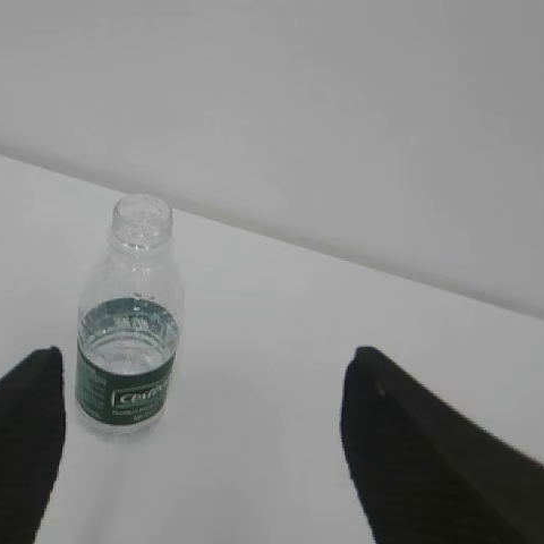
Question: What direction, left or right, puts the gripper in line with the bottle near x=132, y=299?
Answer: left

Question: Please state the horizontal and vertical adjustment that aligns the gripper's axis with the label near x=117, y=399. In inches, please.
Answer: 1.8 inches left; 5.5 inches down

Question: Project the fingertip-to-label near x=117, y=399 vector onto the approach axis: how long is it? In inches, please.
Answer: about 6.4 inches

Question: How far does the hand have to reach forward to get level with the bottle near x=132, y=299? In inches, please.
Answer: about 6.3 inches

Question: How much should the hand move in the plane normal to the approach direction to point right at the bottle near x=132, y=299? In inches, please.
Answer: 1.3 inches left; 2.9 inches down

